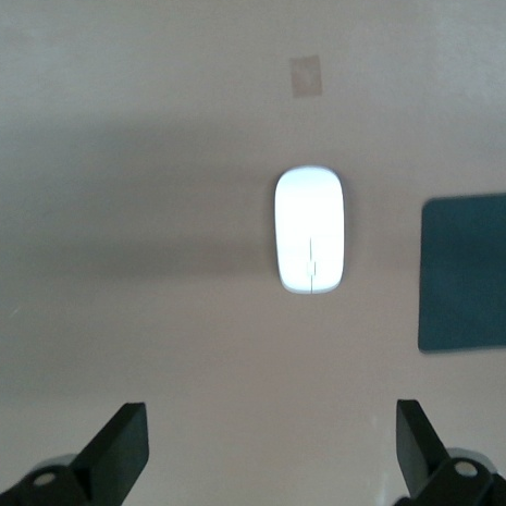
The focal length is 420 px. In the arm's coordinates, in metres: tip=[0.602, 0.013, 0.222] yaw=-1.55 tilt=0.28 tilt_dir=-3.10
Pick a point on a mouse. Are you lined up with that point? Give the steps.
Mouse: at (309, 229)
Going straight down, the gripper lands at: (286, 231)
Offset right in the image ≈ 0.021 m
Offset up in the image ≈ 0.002 m
Image right, in the arm's axes = (cos(yaw), sin(yaw)) = (cos(-1.55), sin(-1.55)) = (0.021, -1.000)
Image up, in the arm's axes = (-sin(yaw), cos(yaw)) = (1.000, 0.021)
Move = offset right · image right + offset up · image up = 0.021 · (0.021, -1.000) + 0.002 · (1.000, 0.021) = (0.002, -0.021) m
New position = tip + move = (0.602, 0.013) + (0.002, -0.021) = (0.604, -0.008) m
Distance to move = √(0.002² + (-0.021)²) = 0.021 m
Lined up (within 0.02 m)? 0.021 ≥ 0.02, so no
